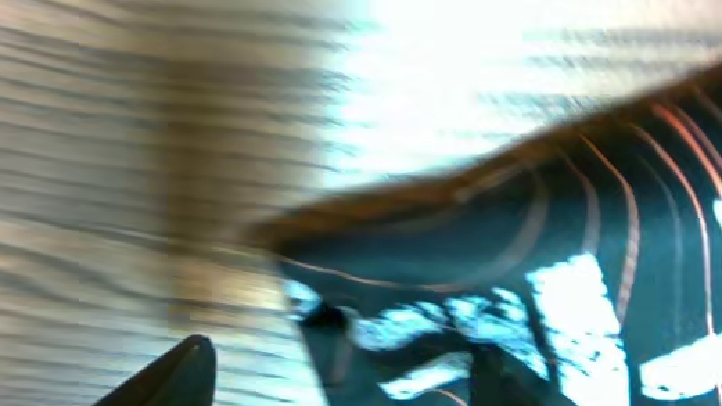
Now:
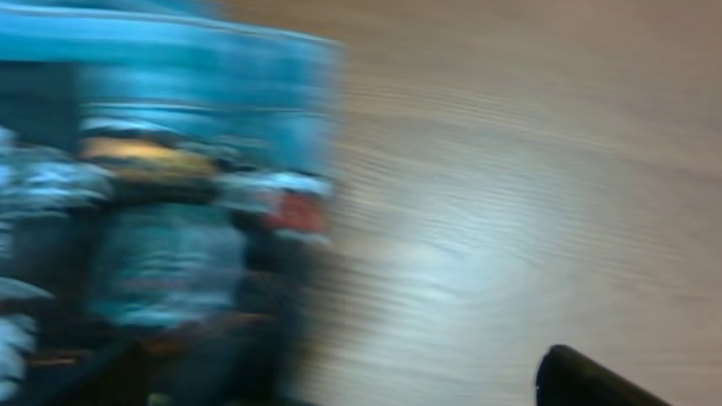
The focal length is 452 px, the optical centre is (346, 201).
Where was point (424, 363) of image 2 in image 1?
[13, 12]
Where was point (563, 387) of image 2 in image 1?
on the gripper
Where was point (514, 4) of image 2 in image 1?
out of view
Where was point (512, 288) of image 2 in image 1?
out of view
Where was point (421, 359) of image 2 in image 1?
out of view
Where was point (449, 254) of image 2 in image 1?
out of view
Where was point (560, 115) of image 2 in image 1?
out of view
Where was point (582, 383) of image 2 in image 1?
on the gripper
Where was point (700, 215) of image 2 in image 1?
out of view
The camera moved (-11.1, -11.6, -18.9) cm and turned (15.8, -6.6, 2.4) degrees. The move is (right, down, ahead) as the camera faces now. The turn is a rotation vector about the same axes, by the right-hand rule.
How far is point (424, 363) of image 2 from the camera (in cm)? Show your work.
Match in image 1: (13, 12)
Lens distortion: small
Corrected for the turn = (13, 12) rotated by (-15.8, 6.6, -2.4) degrees = (101, 165)
Shift in x = 101 - 424 = -323 px
Pixels from centre = 101 - 346 = -245 px
Depth = (focal length × move right - pixels from centre × move ahead) / shift = (452 × (-11.1) - (-245) × (-18.9)) / (-323) = (-5017.2 - 4630.5) / (-323) = -9647.7 / (-323) = 29.9 cm
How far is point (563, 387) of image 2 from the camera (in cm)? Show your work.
Match in image 1: it moves with the camera, so can't triangulate
Depth by eye ≈ 8.5 cm
